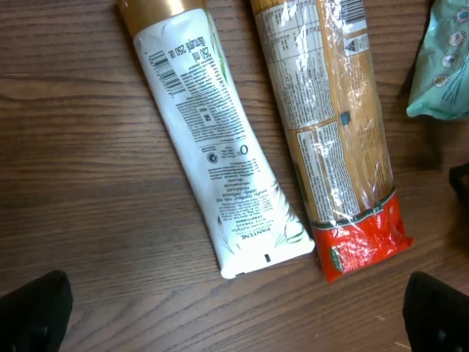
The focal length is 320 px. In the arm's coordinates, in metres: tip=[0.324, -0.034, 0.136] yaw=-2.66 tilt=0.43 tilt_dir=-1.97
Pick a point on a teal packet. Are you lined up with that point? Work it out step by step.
Teal packet: at (458, 57)
Going straight down, the gripper lands at: (165, 186)
Error right in the picture: about 0.242 m
Error up in the picture: about 0.101 m
Picture right, in the arm's axes = (cos(yaw), sin(yaw)) = (cos(-2.66), sin(-2.66)) = (-0.886, -0.463)
Picture up, in the arm's axes = (-sin(yaw), cos(yaw)) = (0.463, -0.886)
Move = error right * picture right + error up * picture up = 0.242 * (-0.886, -0.463) + 0.101 * (0.463, -0.886) = (-0.168, -0.202) m
New position = tip + move = (0.324, -0.034) + (-0.168, -0.202) = (0.156, -0.236) m
Length of the move = sqrt((-0.168)^2 + (-0.202)^2) = 0.263 m
Lined up (within 0.02 m)? 0.263 >= 0.02, so no
